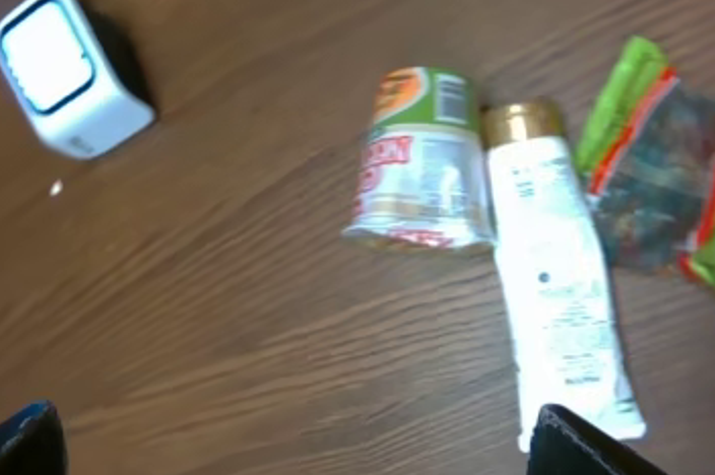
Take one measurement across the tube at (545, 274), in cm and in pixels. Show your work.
Actual size ≈ 6.1 cm
Edge pixels: (501, 280), (605, 266)
Size in the image = √((605 − 501)² + (280 − 266)²) = 105 px
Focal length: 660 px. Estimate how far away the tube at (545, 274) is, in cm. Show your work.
Depth = focal length × actual size ÷ size in the image = 660 × 6.1 ÷ 105 = 38.3 cm
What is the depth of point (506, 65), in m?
0.46
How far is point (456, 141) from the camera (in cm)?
39.9
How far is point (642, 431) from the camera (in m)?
0.39
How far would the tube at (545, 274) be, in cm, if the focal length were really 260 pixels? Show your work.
Depth = focal length × actual size ÷ size in the image = 260 × 6.1 ÷ 105 = 15.1 cm
